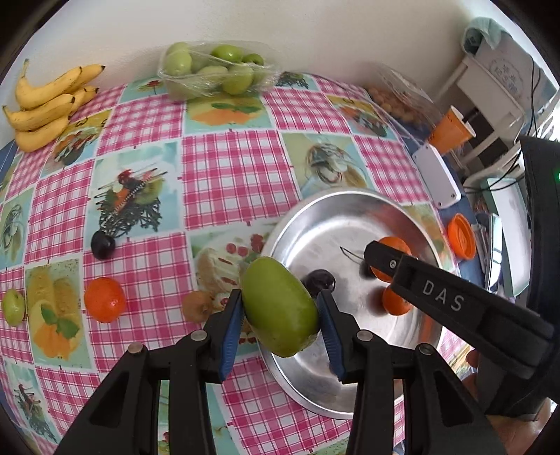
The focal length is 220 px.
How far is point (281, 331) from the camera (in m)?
0.09
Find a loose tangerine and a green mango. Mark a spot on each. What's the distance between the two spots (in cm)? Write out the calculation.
Loose tangerine: pixel (104, 299), depth: about 12.5 cm
Green mango: pixel (278, 306), depth: about 9.7 cm
Gap across the image: about 13.9 cm
Depth gap = 12.5 - 9.7 = 2.8 cm
Distance = sqrt(gap across the image^2 + depth gap^2) = sqrt(13.9^2 + 2.8^2) = 14.2 cm
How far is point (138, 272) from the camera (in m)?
0.17
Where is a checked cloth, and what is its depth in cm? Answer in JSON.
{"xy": [230, 168], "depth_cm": 22.4}
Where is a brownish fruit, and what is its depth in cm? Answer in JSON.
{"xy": [197, 306], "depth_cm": 15.3}
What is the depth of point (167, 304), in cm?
16.5
